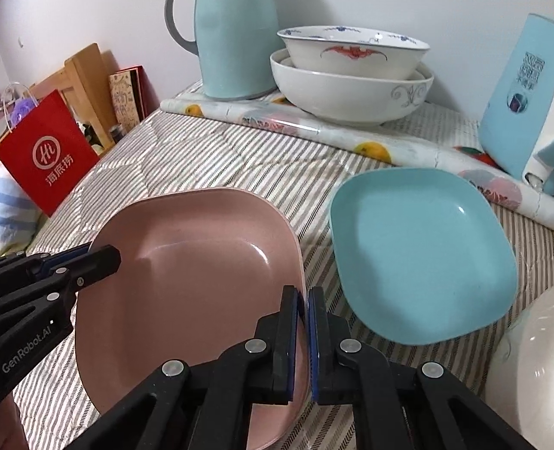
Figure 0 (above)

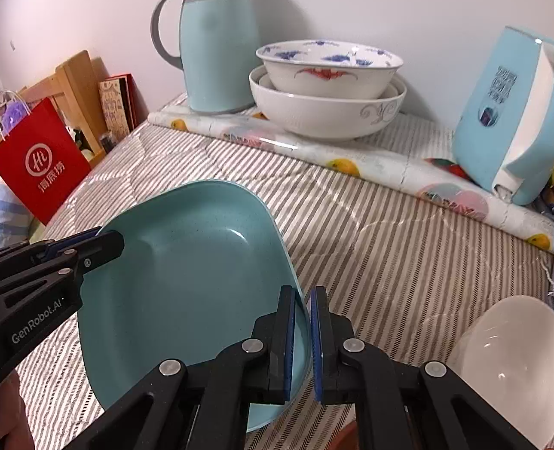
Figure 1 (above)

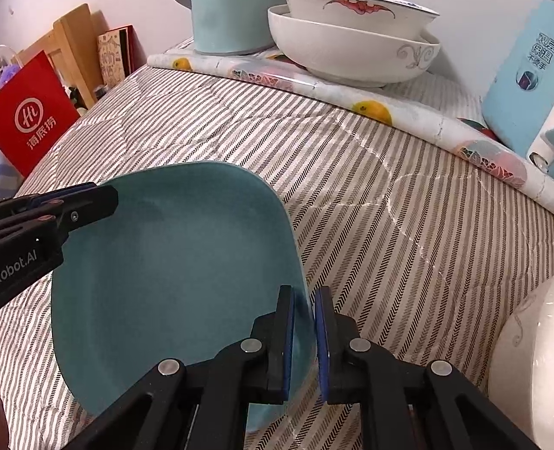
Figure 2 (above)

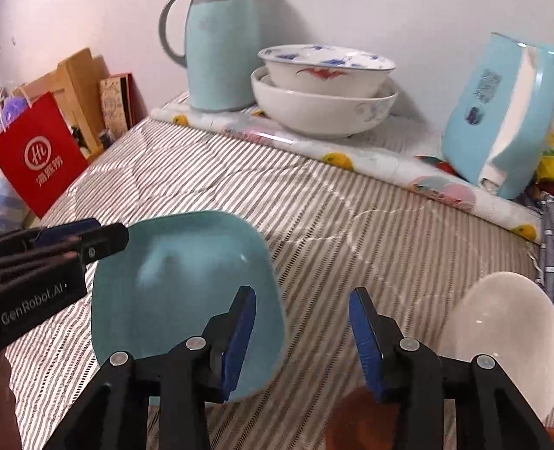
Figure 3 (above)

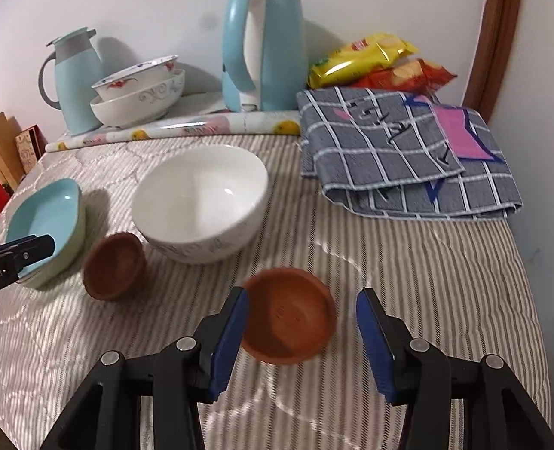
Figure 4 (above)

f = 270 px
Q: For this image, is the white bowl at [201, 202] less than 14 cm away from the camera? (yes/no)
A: no
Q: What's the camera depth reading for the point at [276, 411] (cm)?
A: around 15.4 cm
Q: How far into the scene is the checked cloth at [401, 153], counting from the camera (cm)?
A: around 26.8 cm
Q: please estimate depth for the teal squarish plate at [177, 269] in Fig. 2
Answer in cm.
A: around 15.6 cm
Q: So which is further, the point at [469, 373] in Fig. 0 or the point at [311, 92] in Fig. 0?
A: the point at [311, 92] in Fig. 0
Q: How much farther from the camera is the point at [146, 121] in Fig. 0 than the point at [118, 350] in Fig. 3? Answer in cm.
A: 22.5 cm
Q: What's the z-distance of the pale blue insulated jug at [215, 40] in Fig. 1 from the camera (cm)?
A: around 29.3 cm
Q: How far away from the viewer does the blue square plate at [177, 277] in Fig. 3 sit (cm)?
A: around 20.5 cm
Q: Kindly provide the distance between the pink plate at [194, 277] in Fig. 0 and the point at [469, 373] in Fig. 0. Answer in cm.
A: around 19.7 cm
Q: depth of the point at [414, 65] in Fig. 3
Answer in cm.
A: around 32.0 cm
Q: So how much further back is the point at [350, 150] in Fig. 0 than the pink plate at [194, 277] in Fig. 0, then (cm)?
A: around 10.3 cm
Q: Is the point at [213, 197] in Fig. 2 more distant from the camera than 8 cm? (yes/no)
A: yes
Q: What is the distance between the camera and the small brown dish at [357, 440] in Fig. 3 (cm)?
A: around 12.9 cm
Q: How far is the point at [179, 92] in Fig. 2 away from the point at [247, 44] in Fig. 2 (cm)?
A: around 11.7 cm
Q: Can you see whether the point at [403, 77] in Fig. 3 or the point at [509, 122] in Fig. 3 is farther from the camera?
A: the point at [403, 77] in Fig. 3
